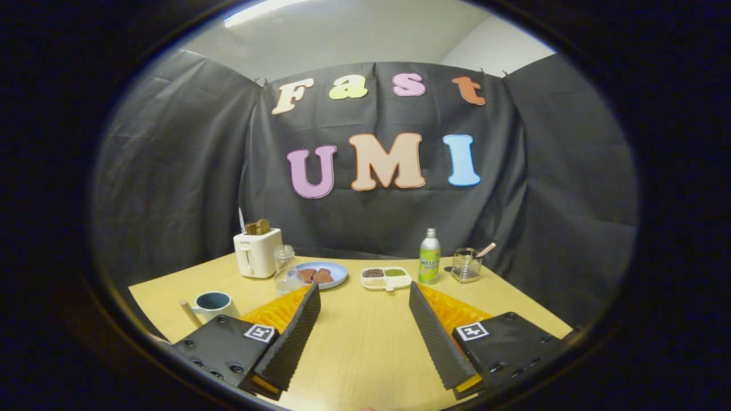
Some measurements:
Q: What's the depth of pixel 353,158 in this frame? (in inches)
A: Around 32.5 in.
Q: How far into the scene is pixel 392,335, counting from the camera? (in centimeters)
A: 26.8 cm or so.
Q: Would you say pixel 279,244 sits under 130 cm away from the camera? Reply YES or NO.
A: YES
